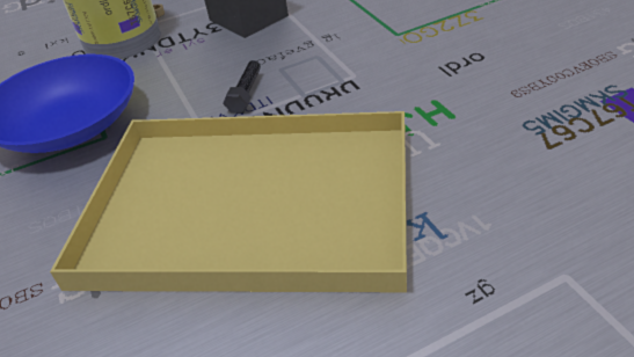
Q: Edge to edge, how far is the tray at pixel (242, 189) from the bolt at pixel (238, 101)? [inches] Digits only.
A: 0.9
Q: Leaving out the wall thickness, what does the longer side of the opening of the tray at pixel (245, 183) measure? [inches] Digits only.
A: 6.8
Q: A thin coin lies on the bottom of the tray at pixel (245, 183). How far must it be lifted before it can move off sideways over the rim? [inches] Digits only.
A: 0.5
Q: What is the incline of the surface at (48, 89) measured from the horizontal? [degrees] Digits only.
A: 40
